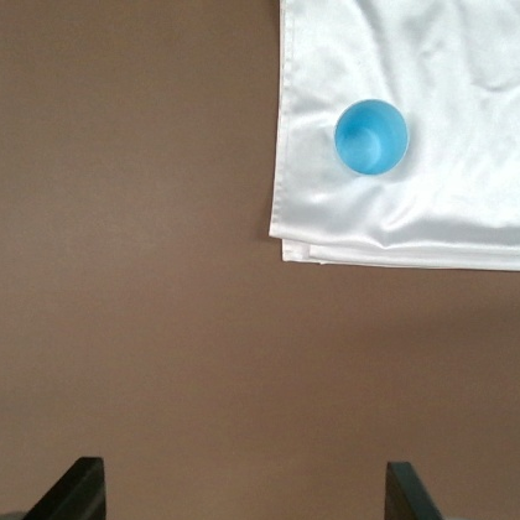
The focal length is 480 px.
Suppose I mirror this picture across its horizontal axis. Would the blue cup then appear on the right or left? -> right
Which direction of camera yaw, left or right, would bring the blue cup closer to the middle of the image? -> right
